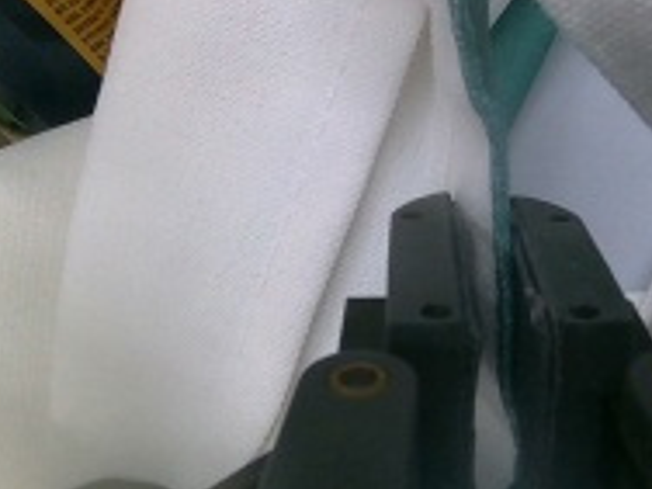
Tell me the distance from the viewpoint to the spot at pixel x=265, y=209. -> 0.134 m
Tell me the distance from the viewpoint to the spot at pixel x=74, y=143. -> 0.171 m
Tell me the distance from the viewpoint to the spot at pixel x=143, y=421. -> 0.134 m
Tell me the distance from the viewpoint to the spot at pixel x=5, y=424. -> 0.150 m
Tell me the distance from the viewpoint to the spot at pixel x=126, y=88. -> 0.148 m
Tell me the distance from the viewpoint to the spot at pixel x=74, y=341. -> 0.152 m
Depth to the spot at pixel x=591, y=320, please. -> 0.073 m
